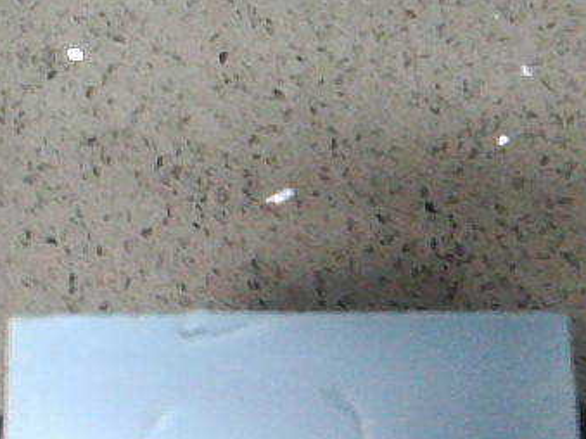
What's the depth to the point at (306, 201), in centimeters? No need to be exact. 20cm.
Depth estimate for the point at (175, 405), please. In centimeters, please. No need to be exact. It's about 8cm away.
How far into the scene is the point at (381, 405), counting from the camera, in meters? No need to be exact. 0.08m.
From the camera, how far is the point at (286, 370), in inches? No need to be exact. That's 3in.
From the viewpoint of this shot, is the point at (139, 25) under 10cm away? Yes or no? no
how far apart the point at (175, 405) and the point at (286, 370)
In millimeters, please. Around 11mm, point to point.
